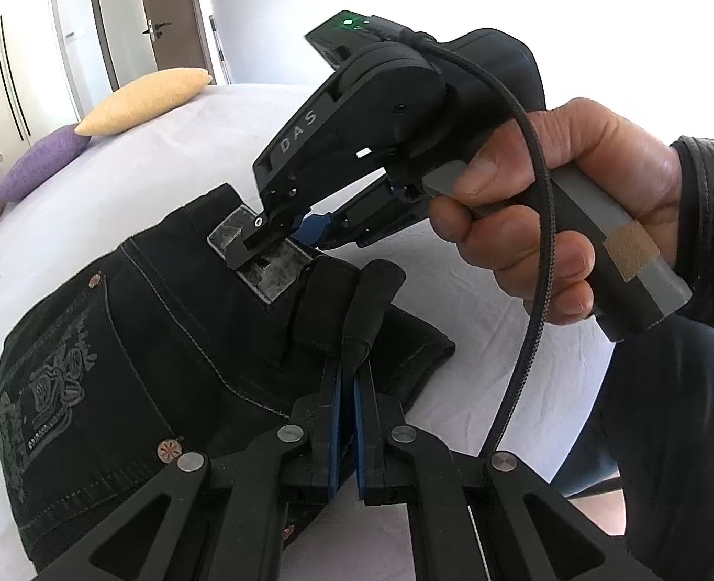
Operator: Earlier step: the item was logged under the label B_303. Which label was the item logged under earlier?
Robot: B_303
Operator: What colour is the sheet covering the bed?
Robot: The sheet is white.
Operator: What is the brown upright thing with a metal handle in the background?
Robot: It is a door.
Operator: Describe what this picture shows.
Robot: A person's hand holds a gripper device over a folded garment on a bed, with the jaws of another gripper reaching in from the bottom edge.
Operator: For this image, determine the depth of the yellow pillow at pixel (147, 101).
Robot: 0.761m
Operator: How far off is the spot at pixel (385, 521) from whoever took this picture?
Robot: 0.124m
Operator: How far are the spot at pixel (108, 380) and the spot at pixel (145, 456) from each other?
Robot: 0.045m
